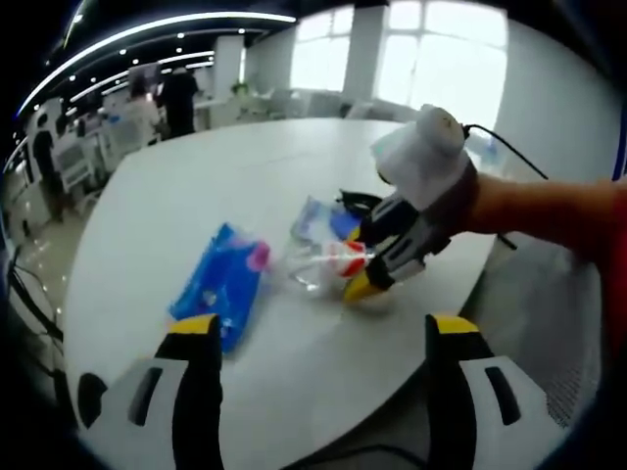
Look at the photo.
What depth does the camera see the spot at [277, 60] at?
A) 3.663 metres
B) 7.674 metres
A) 3.663 metres

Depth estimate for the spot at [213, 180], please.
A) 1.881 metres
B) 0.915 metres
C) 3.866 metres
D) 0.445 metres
D) 0.445 metres

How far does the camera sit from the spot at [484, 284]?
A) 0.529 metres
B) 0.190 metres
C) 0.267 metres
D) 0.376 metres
C) 0.267 metres

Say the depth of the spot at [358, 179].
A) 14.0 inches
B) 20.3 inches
B) 20.3 inches

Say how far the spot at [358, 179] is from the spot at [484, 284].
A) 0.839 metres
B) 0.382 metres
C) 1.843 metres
B) 0.382 metres

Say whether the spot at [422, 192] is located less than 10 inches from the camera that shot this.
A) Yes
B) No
A) Yes

